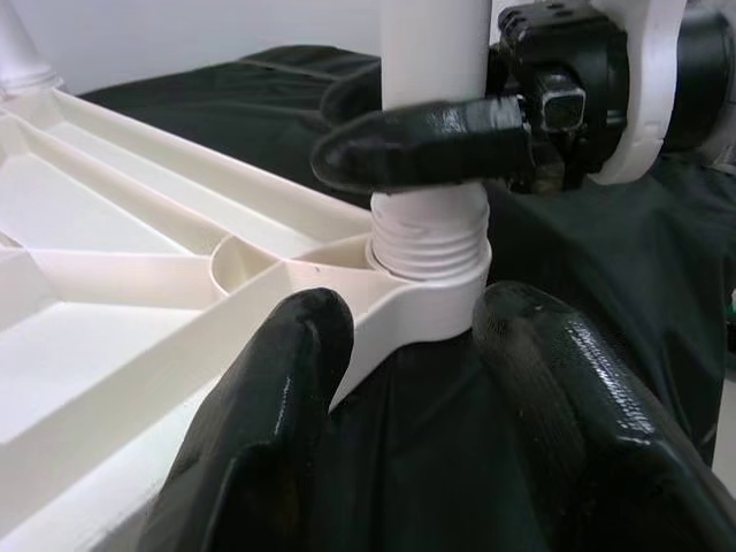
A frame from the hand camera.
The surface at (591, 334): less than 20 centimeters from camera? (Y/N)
Y
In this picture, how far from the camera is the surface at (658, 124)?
About 12.4 centimeters
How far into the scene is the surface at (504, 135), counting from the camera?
About 12.7 centimeters
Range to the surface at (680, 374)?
About 17.5 centimeters
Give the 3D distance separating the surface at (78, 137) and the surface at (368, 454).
About 33.7 centimeters
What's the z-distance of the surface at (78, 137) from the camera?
About 35.1 centimeters
